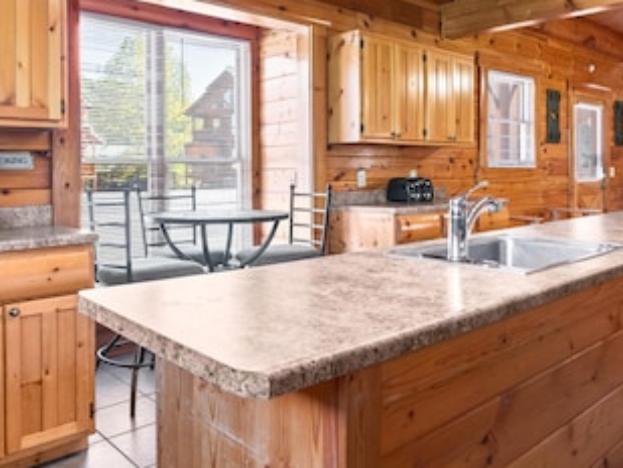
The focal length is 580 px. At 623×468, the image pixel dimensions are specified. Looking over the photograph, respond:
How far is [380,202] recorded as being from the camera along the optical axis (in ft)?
15.1

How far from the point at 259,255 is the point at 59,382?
54.1 inches

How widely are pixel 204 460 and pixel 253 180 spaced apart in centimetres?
346

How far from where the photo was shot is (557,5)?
412 cm

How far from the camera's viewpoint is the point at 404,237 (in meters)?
4.01

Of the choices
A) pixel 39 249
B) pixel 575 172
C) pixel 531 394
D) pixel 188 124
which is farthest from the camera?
pixel 575 172

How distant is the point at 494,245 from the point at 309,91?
2179 mm

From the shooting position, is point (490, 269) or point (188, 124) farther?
point (188, 124)

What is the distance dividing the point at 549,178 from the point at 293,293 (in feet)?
18.7

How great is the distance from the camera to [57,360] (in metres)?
2.45

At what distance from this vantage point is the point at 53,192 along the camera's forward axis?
292 centimetres

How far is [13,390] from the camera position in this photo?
234 centimetres

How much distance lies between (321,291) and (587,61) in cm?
657

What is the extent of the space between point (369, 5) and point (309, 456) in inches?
156

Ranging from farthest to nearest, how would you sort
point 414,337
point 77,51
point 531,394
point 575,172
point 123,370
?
point 575,172, point 123,370, point 77,51, point 531,394, point 414,337

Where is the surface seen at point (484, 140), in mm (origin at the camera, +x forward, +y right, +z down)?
(5510, 1660, -907)

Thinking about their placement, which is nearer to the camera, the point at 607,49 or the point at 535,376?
the point at 535,376

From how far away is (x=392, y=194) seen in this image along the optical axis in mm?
4608

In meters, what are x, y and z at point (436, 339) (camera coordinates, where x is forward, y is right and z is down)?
(1.13, 0.24, 0.20)

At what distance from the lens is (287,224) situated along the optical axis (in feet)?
14.7

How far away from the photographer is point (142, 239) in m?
4.00

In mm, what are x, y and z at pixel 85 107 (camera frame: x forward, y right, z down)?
(3897, -1513, -854)
